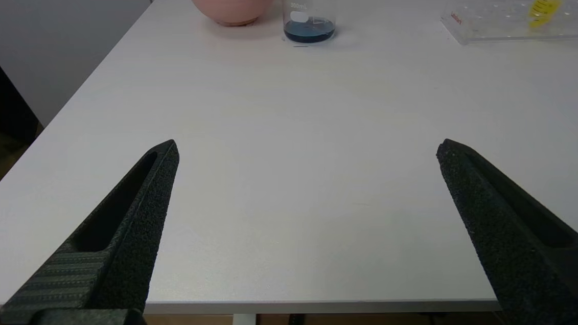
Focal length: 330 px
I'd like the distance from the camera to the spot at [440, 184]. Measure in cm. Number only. 27.0
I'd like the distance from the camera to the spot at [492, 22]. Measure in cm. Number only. 42.0
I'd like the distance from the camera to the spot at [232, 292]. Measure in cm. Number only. 21.3
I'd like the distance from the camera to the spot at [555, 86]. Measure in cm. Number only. 36.0
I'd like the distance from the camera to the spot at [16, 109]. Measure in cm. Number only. 92.4
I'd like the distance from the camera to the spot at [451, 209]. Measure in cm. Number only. 25.2
